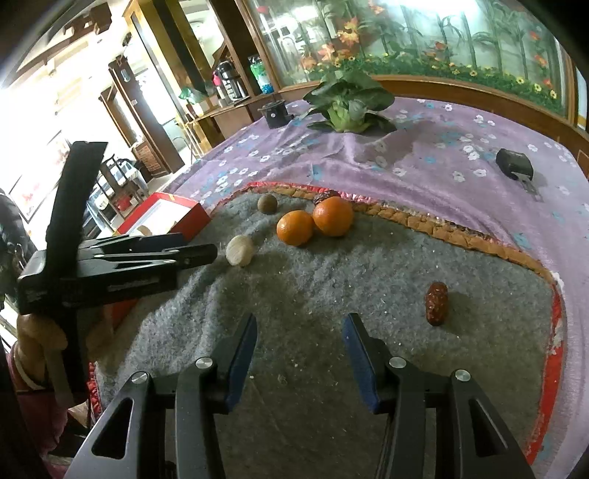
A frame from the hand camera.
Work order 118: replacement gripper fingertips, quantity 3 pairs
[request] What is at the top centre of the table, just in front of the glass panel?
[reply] A leafy green vegetable
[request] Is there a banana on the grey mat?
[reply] No
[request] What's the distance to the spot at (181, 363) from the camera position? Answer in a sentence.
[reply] Along the camera's viewing axis, the spot at (181, 363) is 162 mm out.
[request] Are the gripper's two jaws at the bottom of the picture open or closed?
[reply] The two jaws are open, with a gap between them.
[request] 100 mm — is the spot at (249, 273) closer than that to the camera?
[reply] No.
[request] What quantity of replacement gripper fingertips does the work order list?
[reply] 3 pairs
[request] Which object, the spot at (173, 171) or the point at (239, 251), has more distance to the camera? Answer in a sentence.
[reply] Looking at the spot at (173, 171) and the point at (239, 251), the one further back is the spot at (173, 171).
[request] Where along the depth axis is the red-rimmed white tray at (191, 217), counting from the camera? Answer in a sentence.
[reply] The range from the camera to the red-rimmed white tray at (191, 217) is 258 mm.
